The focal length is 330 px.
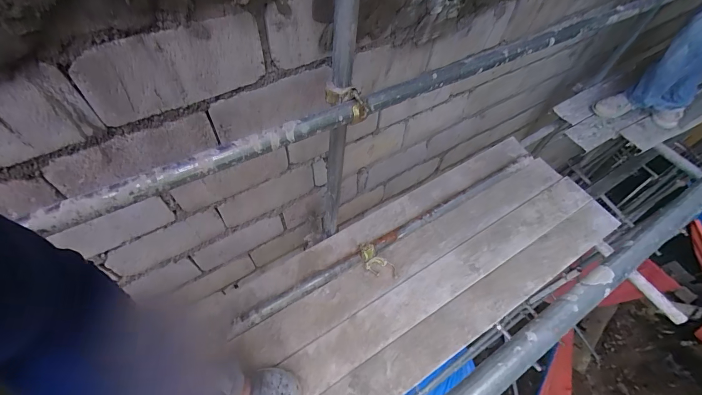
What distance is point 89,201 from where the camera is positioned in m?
0.586

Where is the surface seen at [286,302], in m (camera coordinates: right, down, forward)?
(-0.232, 0.379, 1.201)

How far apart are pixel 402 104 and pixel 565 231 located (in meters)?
0.897

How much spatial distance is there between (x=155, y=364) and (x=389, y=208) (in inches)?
47.97

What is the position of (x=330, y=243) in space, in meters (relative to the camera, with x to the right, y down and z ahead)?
(-0.082, 0.188, 1.357)

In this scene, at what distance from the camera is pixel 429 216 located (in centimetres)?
138.9

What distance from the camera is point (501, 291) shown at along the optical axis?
1.288m

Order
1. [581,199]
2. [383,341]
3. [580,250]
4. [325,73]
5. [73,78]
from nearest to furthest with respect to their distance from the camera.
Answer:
1. [73,78]
2. [325,73]
3. [383,341]
4. [580,250]
5. [581,199]

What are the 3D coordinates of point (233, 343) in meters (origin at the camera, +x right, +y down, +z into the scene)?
(-0.412, 0.511, 1.169)

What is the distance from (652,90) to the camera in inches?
66.17

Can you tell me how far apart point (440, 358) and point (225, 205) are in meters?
0.952

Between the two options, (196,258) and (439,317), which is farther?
(196,258)

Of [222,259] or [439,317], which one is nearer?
[439,317]

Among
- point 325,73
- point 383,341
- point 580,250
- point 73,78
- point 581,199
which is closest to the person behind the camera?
point 73,78

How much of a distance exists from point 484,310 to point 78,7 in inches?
54.93

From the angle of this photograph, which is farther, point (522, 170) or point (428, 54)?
point (522, 170)

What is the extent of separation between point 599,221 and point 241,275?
1.702 m

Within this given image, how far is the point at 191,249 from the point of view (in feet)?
4.406

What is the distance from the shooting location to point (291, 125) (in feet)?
2.384

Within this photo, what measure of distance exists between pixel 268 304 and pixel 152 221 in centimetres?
48.4

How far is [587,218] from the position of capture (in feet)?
4.907

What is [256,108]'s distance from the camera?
0.995 metres

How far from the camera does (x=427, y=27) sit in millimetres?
1121
